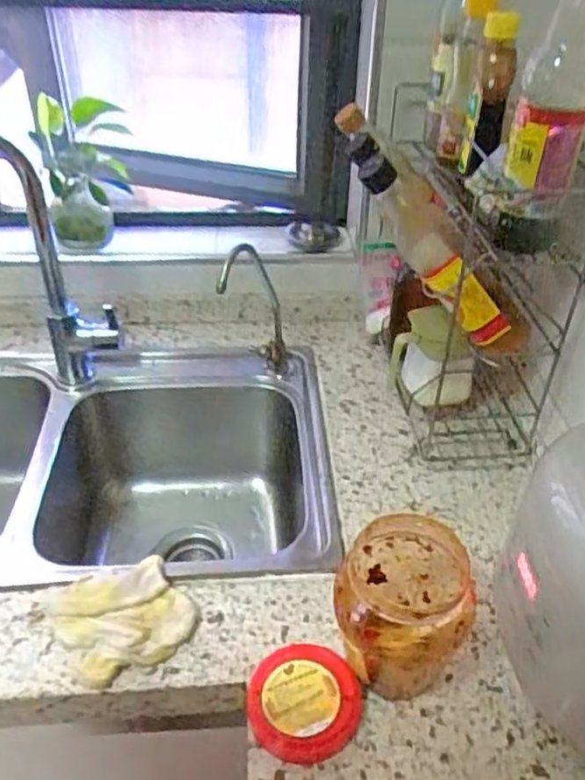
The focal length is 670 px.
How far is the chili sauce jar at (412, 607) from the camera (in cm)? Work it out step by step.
Edges: (404, 513), (404, 700)
Actual size ≈ 16.0 cm
Apparent size = 700 - 513 = 187 px
Distance from the camera = focal length · actual size / apparent size = 670 · 16.0 / 187 = 57.3 cm
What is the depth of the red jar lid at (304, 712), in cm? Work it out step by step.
Edges: (303, 642), (303, 765)
Actual size ≈ 10.4 cm
Apparent size = 765 - 642 = 123 px
Distance from the camera = focal length · actual size / apparent size = 670 · 10.4 / 123 = 56.7 cm
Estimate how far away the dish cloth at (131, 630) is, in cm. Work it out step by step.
Edges: (71, 668), (198, 609)
Actual size ≈ 13.0 cm
Apparent size = √((198 - 71)² + (668 - 609)²) = 140 px
Distance from the camera = focal length · actual size / apparent size = 670 · 13.0 / 140 = 62.2 cm
